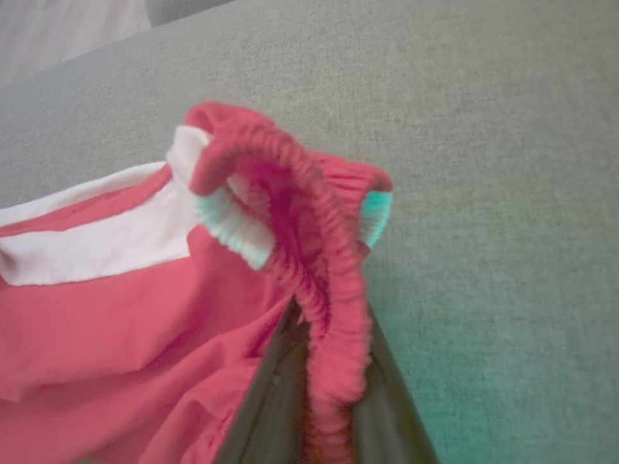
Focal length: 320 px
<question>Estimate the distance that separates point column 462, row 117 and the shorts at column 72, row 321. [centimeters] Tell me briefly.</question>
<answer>22.1 cm</answer>
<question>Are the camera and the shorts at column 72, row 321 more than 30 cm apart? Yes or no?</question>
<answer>no</answer>
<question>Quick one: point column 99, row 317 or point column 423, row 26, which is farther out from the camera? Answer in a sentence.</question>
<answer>Point column 423, row 26 is farther.</answer>
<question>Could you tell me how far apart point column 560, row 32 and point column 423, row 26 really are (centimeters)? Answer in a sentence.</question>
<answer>I get 7.3 cm.</answer>
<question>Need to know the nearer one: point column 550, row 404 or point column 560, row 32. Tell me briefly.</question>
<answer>Closer: point column 550, row 404</answer>
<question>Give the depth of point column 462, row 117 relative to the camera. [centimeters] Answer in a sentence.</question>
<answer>The depth is 16.1 cm.</answer>
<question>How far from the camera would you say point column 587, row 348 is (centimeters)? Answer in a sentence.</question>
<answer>It's 11.2 cm away.</answer>
